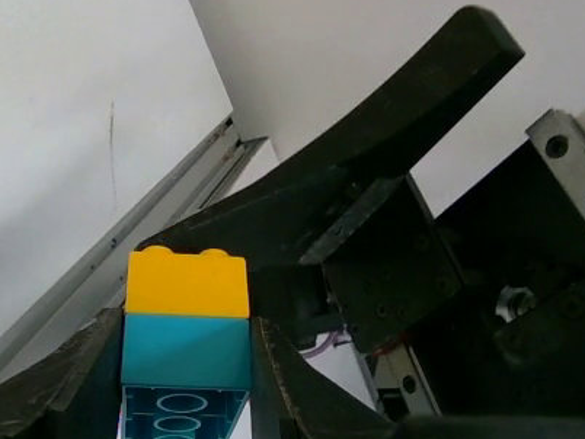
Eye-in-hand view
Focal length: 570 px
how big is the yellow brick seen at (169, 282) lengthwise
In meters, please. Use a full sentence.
The physical length of the yellow brick seen at (169, 282) comes to roughly 0.031 m.
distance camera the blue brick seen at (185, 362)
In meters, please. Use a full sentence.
Relative to the camera, the blue brick seen at (185, 362) sits at a depth of 0.137 m.
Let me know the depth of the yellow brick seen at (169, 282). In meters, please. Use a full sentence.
Seen from the camera, the yellow brick seen at (169, 282) lies at a depth of 0.148 m.
